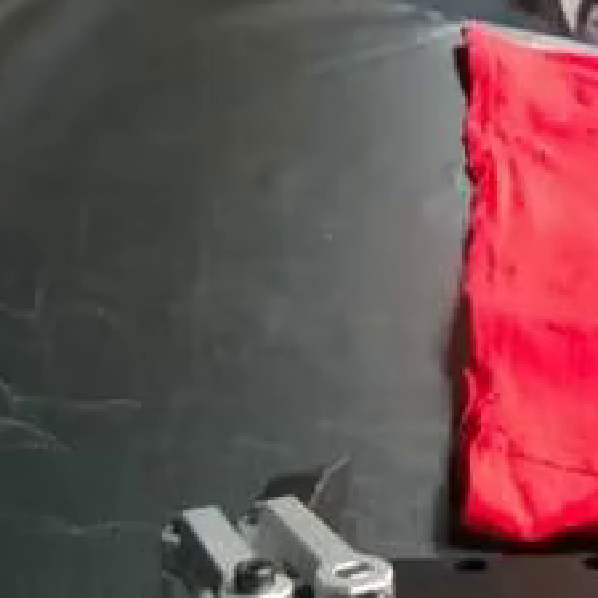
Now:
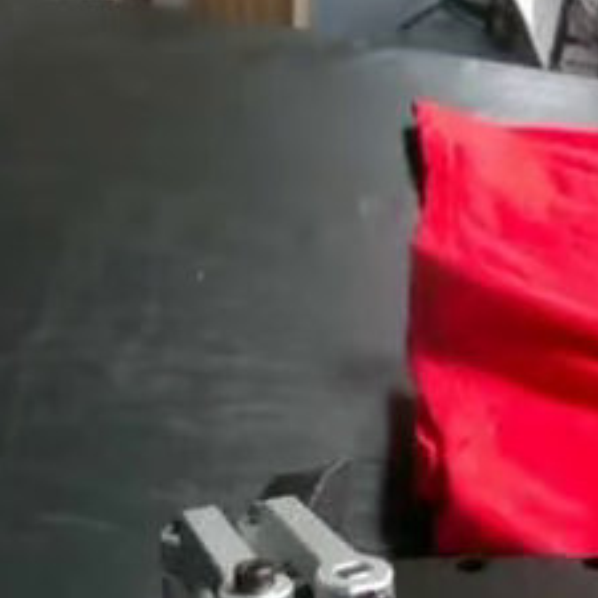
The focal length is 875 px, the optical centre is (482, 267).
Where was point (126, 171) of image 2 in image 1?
[248, 136]
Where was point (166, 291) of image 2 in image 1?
[301, 249]
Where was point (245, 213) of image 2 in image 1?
[358, 180]
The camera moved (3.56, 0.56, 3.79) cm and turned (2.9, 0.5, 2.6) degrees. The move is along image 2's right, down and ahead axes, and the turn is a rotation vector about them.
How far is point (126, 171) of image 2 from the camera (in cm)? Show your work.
Same point in image 1: (248, 136)
Lens distortion: small
With the camera's turn undone = (248, 136) rotated by (-2.9, -0.5, -2.6) degrees = (237, 192)
Parallax in x = 237 - 126 = 111 px
Pixels from centre = 237 - 482 = -245 px
Depth = (focal length * move right - pixels from centre * move ahead) / parallax = (875 * 3.56 - (-245) * 3.79) / 111 = (3115 - (-928.55)) / 111 = 4043.55 / 111 = 36.4 cm
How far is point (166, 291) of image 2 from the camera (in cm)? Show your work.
Same point in image 1: (301, 249)
Lens distortion: small
With the camera's turn undone = (301, 249) rotated by (-2.9, -0.5, -2.6) degrees = (293, 302)
Parallax in x = 293 - 166 = 127 px
Pixels from centre = 293 - 482 = -189 px
Depth = (focal length * move right - pixels from centre * move ahead) / parallax = (875 * 3.56 - (-189) * 3.79) / 127 = (3115 - (-716.31)) / 127 = 3831.31 / 127 = 30.2 cm
